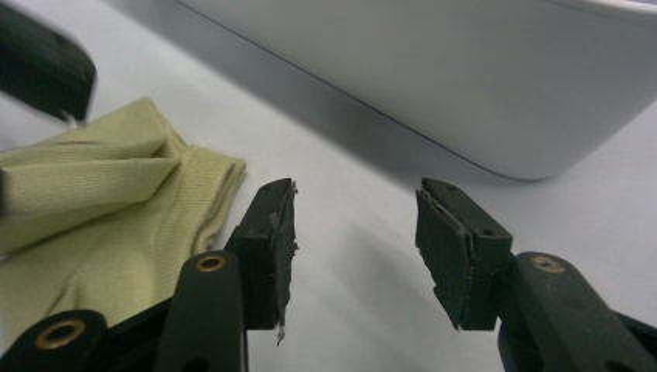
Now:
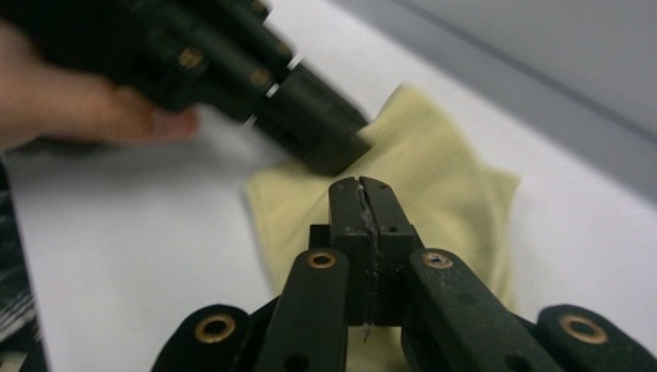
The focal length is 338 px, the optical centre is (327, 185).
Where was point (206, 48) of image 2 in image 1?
moved
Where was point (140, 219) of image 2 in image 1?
out of view
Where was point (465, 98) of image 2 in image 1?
[235, 95]
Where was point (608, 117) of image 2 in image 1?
[349, 96]
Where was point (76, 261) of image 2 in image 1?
out of view
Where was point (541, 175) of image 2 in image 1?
[288, 156]
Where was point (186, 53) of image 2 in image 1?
moved
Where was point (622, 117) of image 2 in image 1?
[354, 95]
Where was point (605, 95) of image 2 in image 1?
[337, 78]
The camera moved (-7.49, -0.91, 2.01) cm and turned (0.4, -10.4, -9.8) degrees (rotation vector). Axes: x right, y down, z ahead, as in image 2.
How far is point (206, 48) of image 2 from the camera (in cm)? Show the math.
Match in image 1: it moved, so can't triangulate
Depth ≈ 10.2 cm
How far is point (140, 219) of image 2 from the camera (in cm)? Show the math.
Match in image 1: out of view, so can't triangulate
Depth ≈ 14.7 cm
